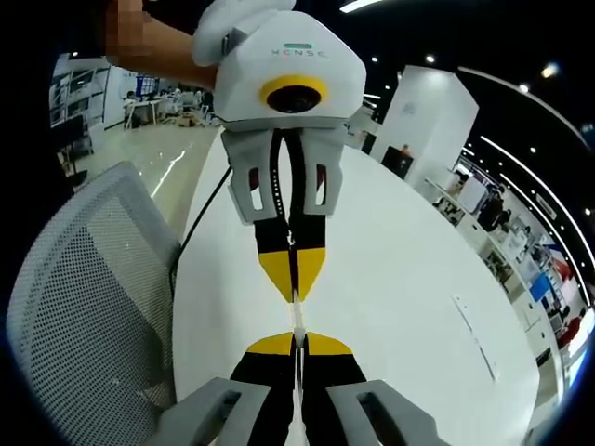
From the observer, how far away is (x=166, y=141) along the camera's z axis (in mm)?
2982

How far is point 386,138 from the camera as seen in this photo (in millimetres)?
2551

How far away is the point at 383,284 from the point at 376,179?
73.8 cm

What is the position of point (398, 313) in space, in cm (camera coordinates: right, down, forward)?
(17.9, 13.4, 29.9)

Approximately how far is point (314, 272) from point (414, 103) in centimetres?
315.3

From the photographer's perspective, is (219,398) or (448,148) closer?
(219,398)

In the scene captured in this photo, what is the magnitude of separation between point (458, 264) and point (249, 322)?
2.347ft

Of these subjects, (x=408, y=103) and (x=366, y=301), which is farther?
(x=408, y=103)

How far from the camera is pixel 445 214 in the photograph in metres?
3.32

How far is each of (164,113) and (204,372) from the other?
18.843 feet

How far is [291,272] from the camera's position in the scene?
161 mm

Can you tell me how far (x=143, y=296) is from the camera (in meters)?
0.18

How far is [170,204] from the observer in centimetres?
167.9

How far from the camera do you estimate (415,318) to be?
29.9cm

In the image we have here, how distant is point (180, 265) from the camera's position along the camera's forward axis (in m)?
0.25

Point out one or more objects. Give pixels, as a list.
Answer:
- bag (296, 321)

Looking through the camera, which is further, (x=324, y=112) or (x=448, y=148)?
(x=448, y=148)

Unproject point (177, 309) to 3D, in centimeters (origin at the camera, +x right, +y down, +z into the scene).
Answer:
(-15.1, 9.0, 20.1)
